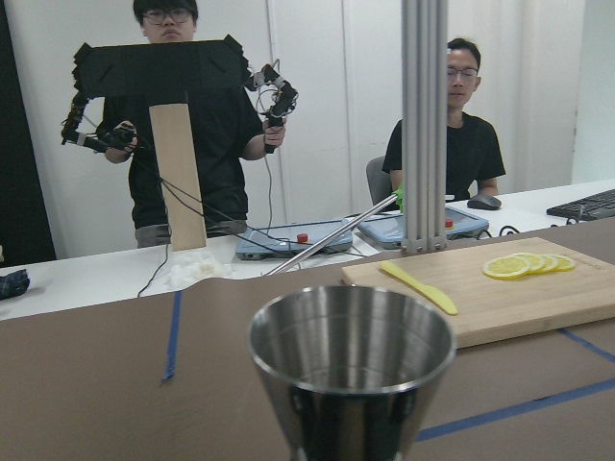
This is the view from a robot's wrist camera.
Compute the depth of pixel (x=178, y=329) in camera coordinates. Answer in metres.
Around 0.548 metres.
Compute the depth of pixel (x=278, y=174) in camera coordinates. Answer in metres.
Around 2.597 metres.
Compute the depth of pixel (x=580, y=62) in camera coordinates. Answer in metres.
Around 2.139 metres.
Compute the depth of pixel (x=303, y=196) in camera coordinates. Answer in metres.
Around 2.668 metres.
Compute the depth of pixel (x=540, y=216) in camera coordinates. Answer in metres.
Around 1.259 metres.
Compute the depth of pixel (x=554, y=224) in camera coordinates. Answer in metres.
Around 1.170 metres.
